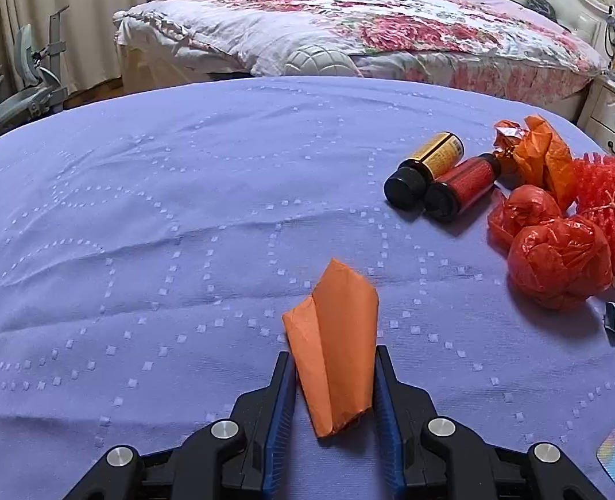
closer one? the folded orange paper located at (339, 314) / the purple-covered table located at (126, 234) the folded orange paper
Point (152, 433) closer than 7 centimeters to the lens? nope
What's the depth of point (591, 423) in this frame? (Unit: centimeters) 9.9 centimeters
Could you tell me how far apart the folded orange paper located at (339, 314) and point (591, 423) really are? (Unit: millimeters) 122 millimeters
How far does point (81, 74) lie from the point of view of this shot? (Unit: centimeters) 194.0 centimeters
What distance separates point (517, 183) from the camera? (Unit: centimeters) 21.4 centimeters
